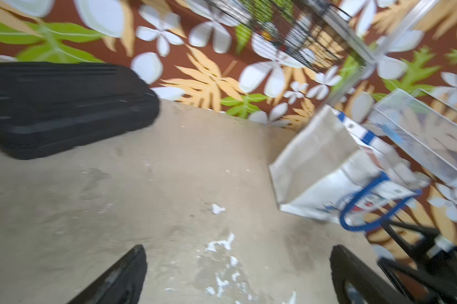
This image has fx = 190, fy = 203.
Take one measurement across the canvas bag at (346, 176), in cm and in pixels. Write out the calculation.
True span ~ 31.3 cm
Edge pixels: (311, 218), (379, 138)
Span in the image = sqrt((379 - 311)**2 + (218 - 138)**2) = 105 px
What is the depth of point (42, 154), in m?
0.278
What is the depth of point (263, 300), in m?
0.329
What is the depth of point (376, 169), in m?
0.379
